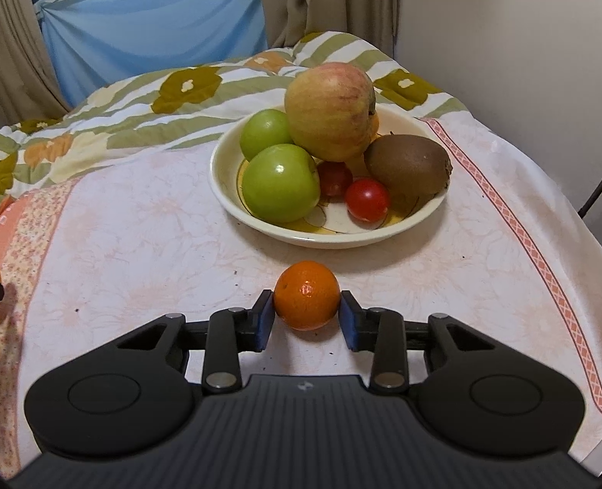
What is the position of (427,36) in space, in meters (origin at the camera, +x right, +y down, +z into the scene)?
(0.529, -0.862, 0.877)

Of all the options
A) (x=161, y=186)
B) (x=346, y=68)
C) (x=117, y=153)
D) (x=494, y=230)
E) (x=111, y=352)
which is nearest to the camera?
(x=111, y=352)

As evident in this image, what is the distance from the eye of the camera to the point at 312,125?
0.558ft

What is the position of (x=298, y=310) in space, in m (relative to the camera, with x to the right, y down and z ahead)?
(-0.001, 0.030, 0.128)

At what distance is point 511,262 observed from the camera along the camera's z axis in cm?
18.4

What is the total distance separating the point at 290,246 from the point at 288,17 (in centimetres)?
115.9

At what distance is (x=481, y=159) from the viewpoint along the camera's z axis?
25.8 centimetres

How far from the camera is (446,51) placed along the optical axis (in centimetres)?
82.0

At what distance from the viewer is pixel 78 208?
0.819ft

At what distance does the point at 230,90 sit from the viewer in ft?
2.327

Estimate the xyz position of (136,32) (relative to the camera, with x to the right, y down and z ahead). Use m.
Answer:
(-0.806, -1.013, 0.929)

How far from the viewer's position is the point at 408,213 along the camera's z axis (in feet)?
0.665

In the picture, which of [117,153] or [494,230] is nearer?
[494,230]

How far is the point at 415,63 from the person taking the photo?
3.404ft

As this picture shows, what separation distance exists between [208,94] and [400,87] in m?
0.574

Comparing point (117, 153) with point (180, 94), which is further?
point (180, 94)

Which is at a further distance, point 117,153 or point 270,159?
point 117,153

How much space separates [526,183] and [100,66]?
1693 mm

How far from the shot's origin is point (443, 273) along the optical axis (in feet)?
0.603

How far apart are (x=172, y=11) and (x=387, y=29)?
1045mm

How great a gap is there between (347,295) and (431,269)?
0.090 meters

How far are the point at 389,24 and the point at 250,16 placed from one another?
678 millimetres

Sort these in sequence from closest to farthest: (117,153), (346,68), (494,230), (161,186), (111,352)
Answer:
1. (111,352)
2. (346,68)
3. (494,230)
4. (161,186)
5. (117,153)
